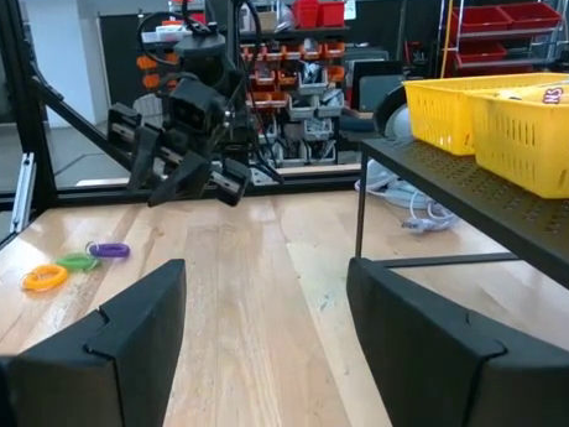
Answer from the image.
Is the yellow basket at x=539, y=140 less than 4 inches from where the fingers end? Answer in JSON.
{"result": false}

